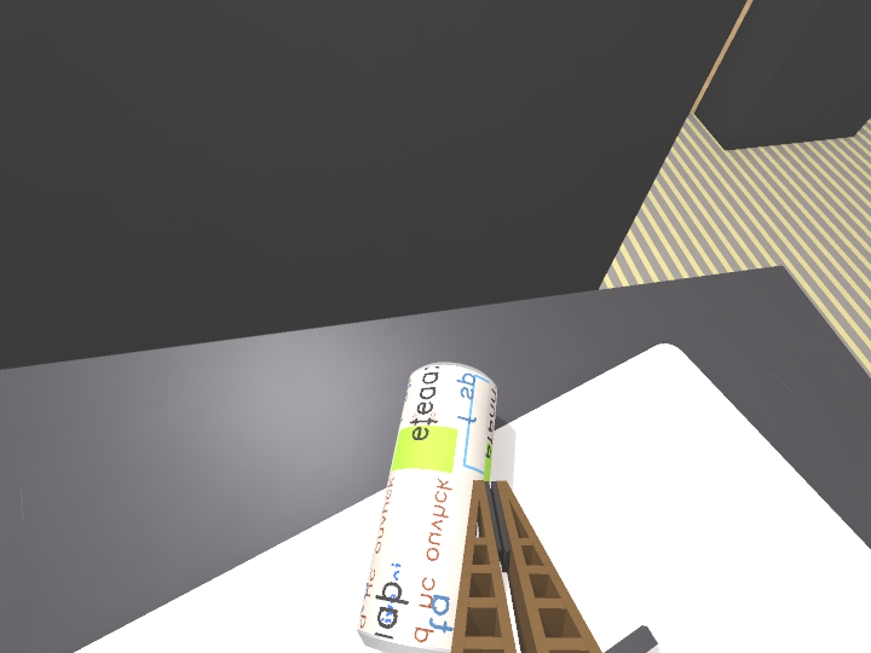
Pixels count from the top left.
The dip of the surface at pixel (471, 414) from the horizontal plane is 28 degrees.
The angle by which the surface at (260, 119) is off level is 90 degrees.
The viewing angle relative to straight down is 33 degrees.
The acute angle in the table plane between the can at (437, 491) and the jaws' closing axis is 82 degrees.
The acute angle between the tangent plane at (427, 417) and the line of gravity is 68 degrees.
